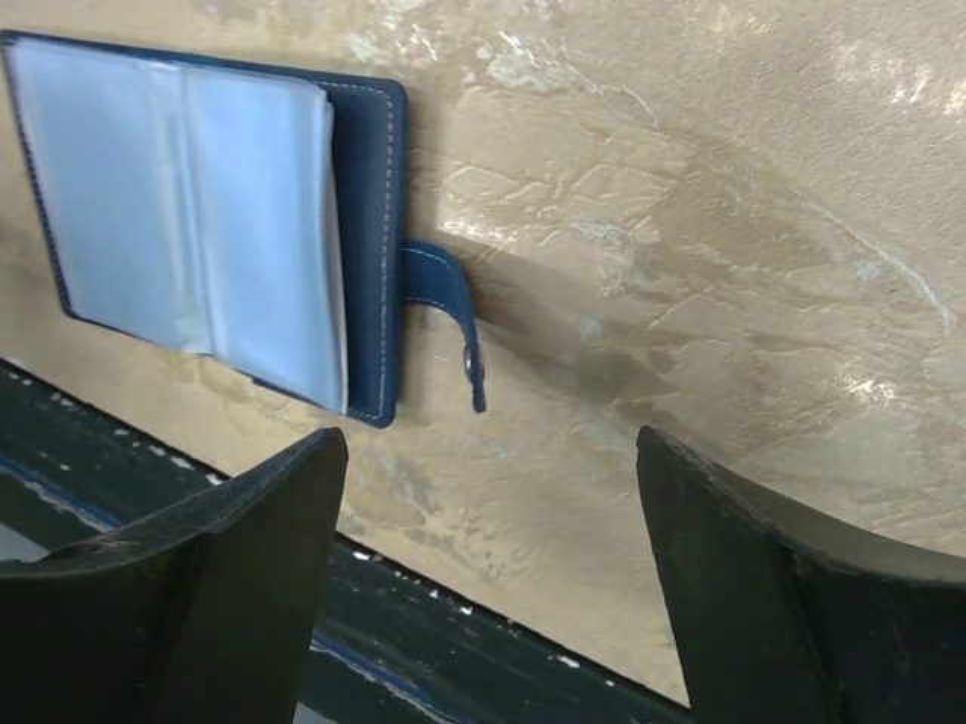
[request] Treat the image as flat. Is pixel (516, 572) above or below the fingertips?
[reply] below
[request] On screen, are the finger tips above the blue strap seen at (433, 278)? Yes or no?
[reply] no
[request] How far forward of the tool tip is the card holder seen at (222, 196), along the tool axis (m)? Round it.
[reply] about 0.07 m
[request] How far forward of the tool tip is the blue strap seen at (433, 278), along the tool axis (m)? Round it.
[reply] about 0.05 m
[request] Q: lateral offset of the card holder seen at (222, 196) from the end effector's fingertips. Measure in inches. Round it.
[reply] 3 in to the left
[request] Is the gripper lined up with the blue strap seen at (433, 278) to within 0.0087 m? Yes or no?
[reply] no
